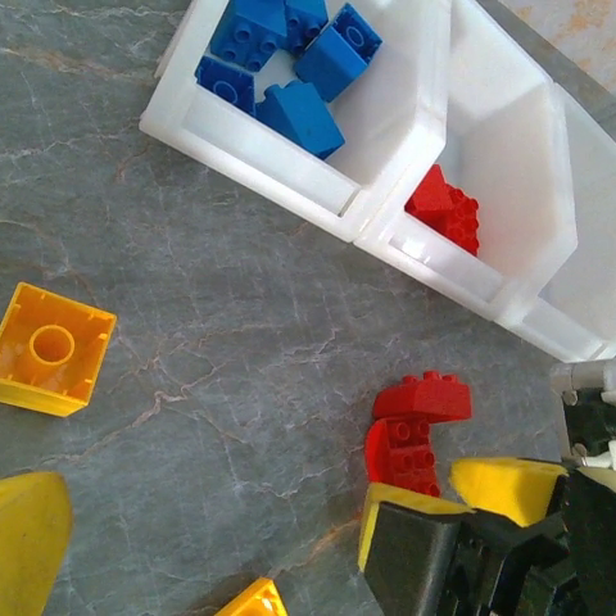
**Fingertips to the upturned square yellow brick near <45, 350>, what's the distance?**
11.3 cm

